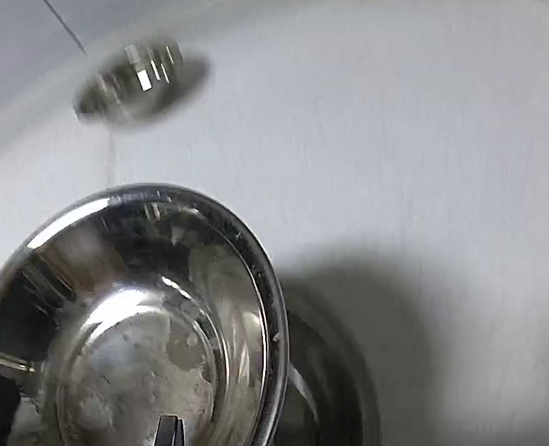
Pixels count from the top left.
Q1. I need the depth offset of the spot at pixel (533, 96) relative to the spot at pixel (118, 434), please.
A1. 13.1 centimetres

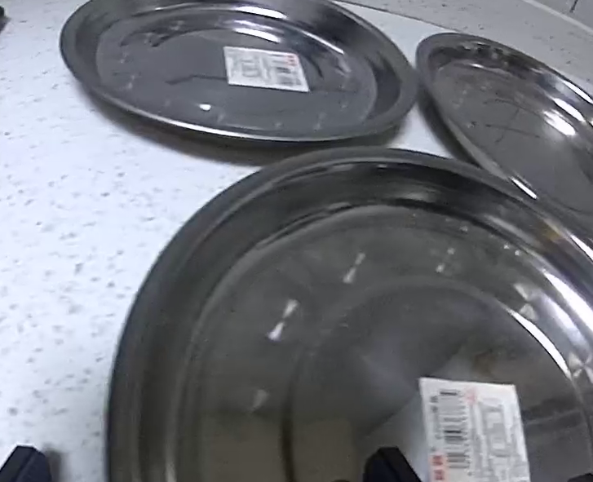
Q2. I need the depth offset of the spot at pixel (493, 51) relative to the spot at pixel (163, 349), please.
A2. 19.6 centimetres

